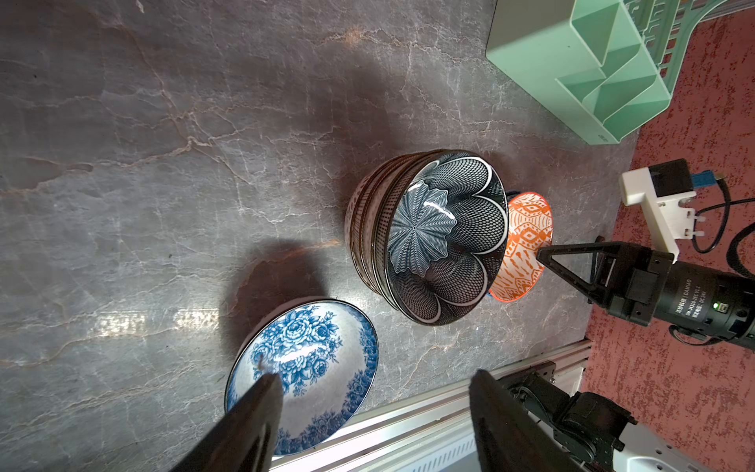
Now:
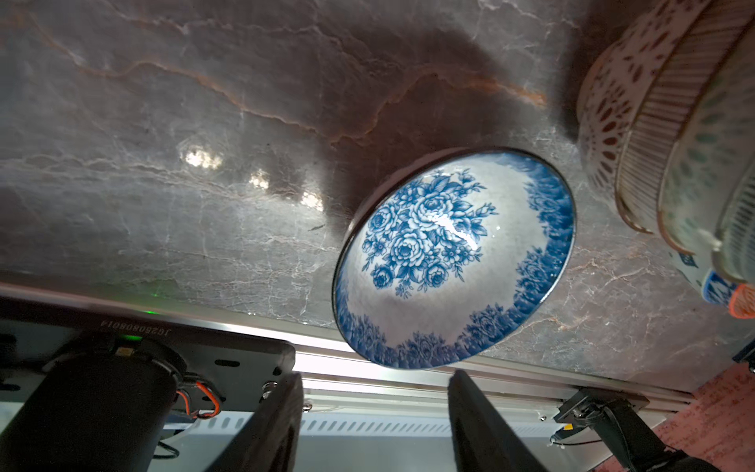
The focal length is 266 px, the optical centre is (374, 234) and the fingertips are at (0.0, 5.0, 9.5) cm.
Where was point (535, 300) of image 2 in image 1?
[374, 358]
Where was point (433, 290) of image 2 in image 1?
[321, 378]
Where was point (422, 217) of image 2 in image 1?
[292, 337]
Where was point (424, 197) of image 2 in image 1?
[286, 326]
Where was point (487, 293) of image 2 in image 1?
[352, 365]
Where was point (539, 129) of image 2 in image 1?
[344, 254]
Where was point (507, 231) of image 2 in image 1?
[346, 322]
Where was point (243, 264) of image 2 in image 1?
[171, 432]
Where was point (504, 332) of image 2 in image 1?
[367, 386]
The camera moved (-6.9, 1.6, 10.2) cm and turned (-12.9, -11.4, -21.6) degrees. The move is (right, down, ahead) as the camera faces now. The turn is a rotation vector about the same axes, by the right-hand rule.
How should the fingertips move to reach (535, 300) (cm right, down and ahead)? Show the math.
Match in image 1: (374, 358)
Lens distortion: small
Without the rotation = (374, 358) rotated by (12.9, 11.4, 21.6) degrees = (392, 294)
Disparity in x = 392 - 535 = -143 px
Pixels from centre = 392 - 374 = 18 px
Depth = (focal length * move right - pixels from centre * move ahead) / disparity = (266 * (-6.9) - 18 * 10.2) / (-143) = (-1835.4 - 183.6) / (-143) = -2019 / (-143) = 14.1 cm
Right of the camera ≈ 8.6 cm
Down from the camera ≈ 3.3 cm
From the fingertips = (right, down, depth) - fingertips = (8.6, 3.3, 14.1) - (0.0, 5.0, 9.5) = (8.6, -1.7, 4.6) cm
Would closing now pinch that exact spot? no
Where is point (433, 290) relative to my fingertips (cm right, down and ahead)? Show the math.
Match in image 1: (321, 378)
Lens distortion: small
Without the rotation = (321, 378) rotated by (12.9, 11.4, 21.6) degrees = (343, 289)
Disparity in x = 343 - 433 = -90 px
Pixels from centre = 343 - 374 = -31 px
Depth = (focal length * move right - pixels from centre * move ahead) / disparity = (266 * (-6.9) - (-31) * 10.2) / (-90) = (-1835.4 - (-316.2)) / (-90) = -1519.2 / (-90) = 16.9 cm
Right of the camera ≈ 3.8 cm
Down from the camera ≈ 3.4 cm
From the fingertips = (right, down, depth) - fingertips = (3.8, 3.4, 16.9) - (0.0, 5.0, 9.5) = (3.8, -1.6, 7.4) cm
Would closing now pinch that exact spot? no
